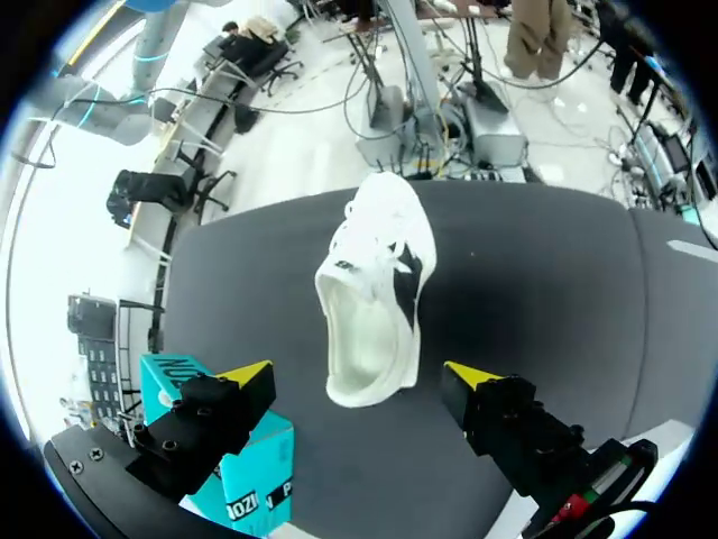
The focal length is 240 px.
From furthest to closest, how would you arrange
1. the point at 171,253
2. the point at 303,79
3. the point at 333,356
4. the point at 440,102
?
the point at 171,253 → the point at 303,79 → the point at 440,102 → the point at 333,356

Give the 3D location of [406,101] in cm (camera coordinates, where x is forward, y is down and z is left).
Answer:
(97.8, -90.7, -24.4)

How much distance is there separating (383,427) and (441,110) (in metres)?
1.127

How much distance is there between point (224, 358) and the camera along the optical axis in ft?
1.408

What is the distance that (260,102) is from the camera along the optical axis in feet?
7.278

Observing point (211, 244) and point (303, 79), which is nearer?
point (211, 244)

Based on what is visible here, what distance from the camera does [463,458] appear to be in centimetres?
22.3

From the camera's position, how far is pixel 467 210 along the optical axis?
29.7 cm

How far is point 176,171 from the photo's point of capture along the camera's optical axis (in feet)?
6.786

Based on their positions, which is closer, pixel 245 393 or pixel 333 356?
pixel 245 393

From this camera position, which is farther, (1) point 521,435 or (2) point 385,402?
(2) point 385,402

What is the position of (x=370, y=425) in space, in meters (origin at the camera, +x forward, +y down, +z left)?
(0.287, 0.210, -0.015)

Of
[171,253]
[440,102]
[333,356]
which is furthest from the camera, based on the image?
[171,253]

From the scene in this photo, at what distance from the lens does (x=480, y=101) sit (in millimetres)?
758

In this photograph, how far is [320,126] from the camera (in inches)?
63.44

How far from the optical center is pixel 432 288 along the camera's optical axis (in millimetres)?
296

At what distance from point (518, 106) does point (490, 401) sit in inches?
71.09

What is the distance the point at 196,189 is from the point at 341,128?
1.335m

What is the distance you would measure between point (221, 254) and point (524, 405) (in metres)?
0.596

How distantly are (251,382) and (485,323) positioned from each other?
0.879ft

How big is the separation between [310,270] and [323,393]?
0.196 metres

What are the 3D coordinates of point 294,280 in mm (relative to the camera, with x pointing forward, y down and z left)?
(388, 8, 110)

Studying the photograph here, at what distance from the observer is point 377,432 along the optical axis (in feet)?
0.918
